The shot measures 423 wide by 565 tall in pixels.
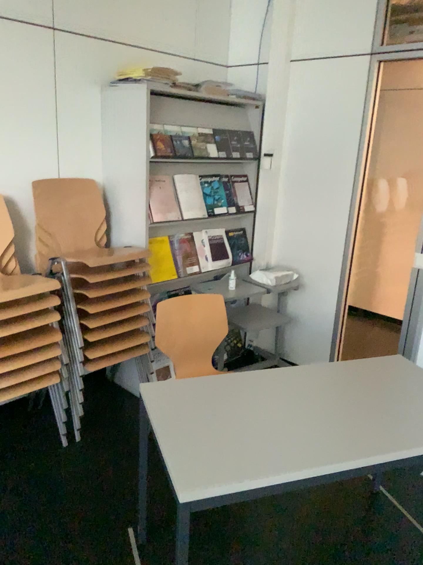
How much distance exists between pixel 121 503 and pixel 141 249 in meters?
1.35

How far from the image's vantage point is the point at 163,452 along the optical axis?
1386 mm

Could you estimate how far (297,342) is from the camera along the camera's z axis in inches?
133

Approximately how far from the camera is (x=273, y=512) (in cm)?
214

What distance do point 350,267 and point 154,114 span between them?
1.56 m

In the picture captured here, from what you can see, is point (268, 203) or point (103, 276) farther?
point (268, 203)

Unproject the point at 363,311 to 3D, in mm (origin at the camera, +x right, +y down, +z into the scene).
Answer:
(1554, 354, 4762)

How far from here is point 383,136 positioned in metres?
4.33

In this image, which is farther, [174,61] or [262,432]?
[174,61]

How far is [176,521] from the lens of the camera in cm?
127

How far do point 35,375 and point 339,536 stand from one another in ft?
5.09

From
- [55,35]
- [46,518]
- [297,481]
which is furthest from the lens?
[55,35]

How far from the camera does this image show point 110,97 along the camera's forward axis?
2.75 metres

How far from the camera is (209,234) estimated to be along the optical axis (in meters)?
3.18

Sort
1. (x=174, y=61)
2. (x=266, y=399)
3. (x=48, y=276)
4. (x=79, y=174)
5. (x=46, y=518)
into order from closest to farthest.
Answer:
(x=266, y=399)
(x=46, y=518)
(x=48, y=276)
(x=79, y=174)
(x=174, y=61)

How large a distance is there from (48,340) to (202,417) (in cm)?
104

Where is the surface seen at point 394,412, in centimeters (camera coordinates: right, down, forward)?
(64, 48, 164)

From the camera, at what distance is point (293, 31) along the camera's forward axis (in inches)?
120

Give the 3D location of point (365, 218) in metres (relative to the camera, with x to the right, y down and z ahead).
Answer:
(1.51, -0.56, 4.56)

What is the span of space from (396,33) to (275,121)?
3.20 ft

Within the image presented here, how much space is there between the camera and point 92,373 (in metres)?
3.09

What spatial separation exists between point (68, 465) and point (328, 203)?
7.19ft

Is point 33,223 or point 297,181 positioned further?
point 297,181
